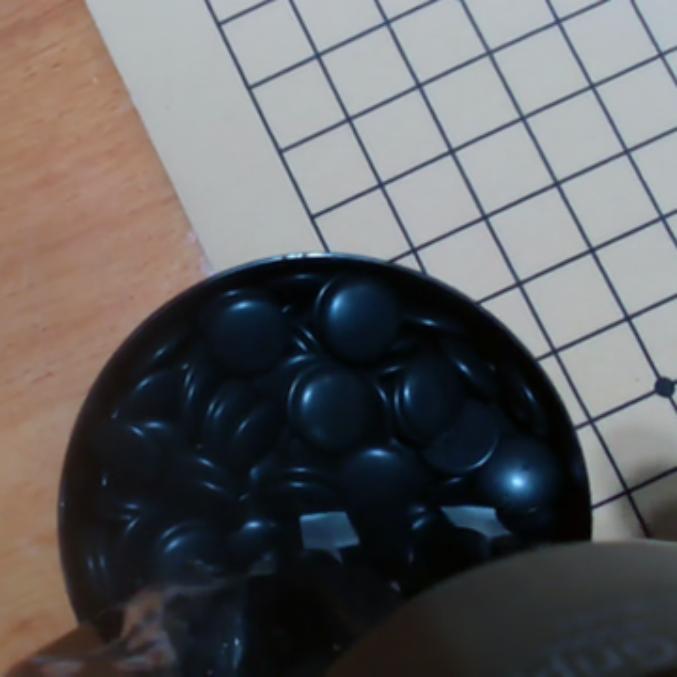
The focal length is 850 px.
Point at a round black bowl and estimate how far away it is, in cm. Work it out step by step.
Location: (320, 410)
Opposite edges: (69, 445), (565, 410)
Size in the image = √((565 - 69)² + (445 - 410)²) = 497 px
Real size ≈ 12.3 cm
Depth = focal length · real size / size in the image = 850 · 12.3 / 497 = 21.0 cm
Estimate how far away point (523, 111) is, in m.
0.262
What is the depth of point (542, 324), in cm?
25.6
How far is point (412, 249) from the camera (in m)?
0.259
